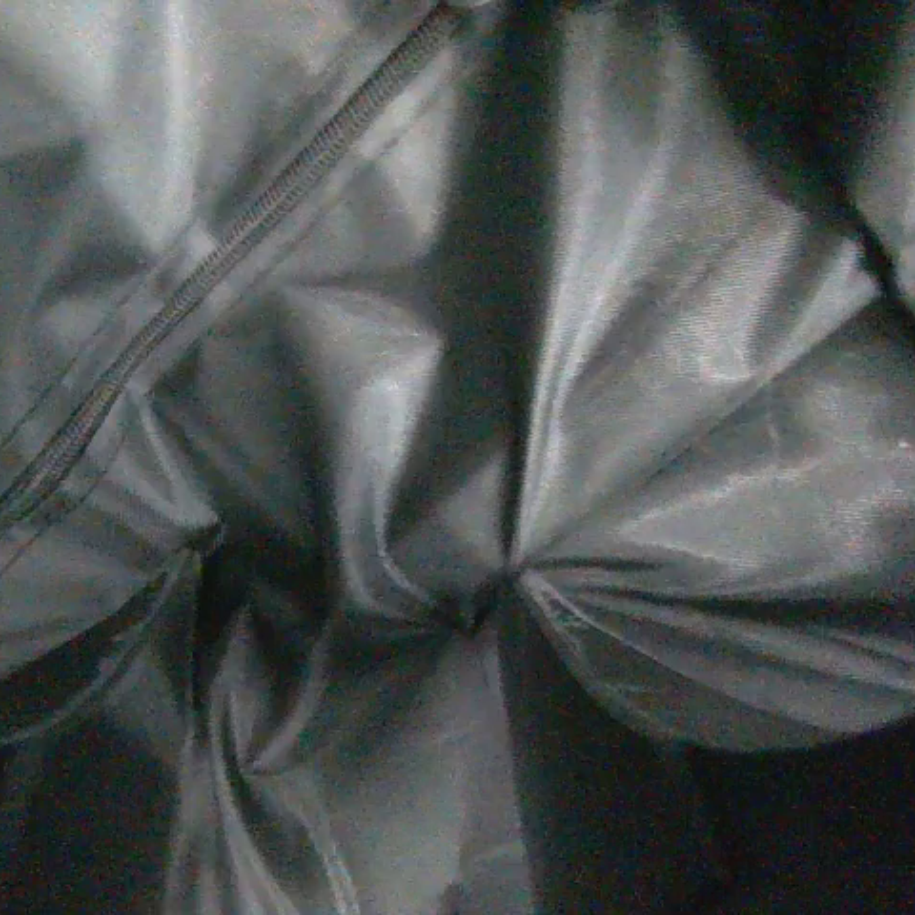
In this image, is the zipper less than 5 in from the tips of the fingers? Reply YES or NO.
YES
